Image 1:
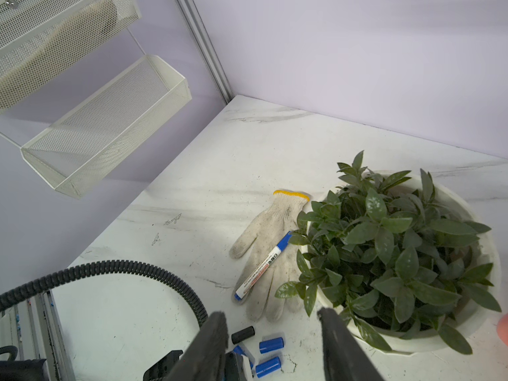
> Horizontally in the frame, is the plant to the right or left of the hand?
right
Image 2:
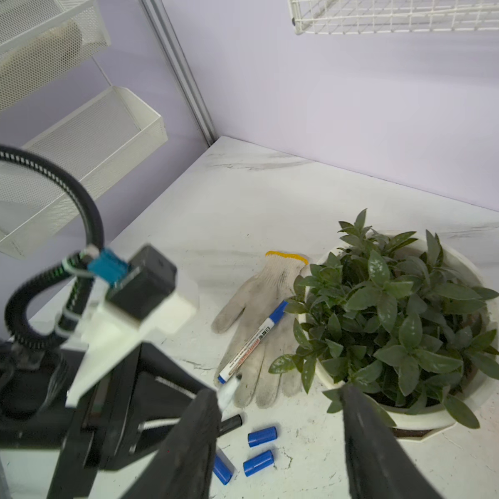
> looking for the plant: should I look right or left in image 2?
right
